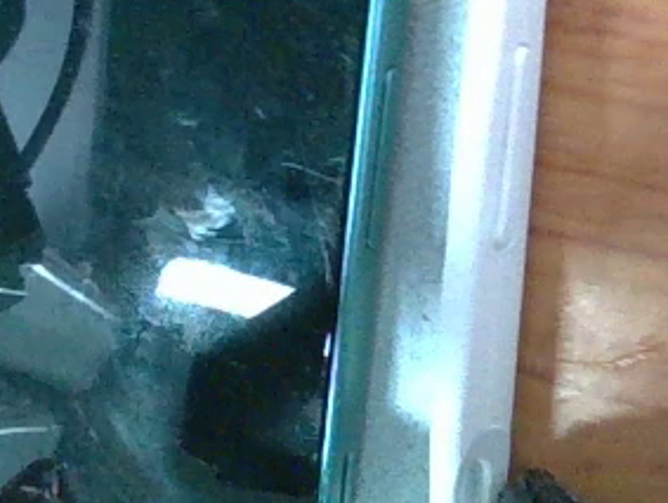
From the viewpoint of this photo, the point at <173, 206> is 10 cm away.
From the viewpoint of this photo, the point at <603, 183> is 9 cm away.
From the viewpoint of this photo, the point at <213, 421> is 10 cm away.
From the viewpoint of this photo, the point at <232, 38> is 9 cm away.
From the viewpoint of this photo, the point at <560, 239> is 9 cm away.
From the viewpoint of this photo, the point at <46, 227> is 11 cm away.
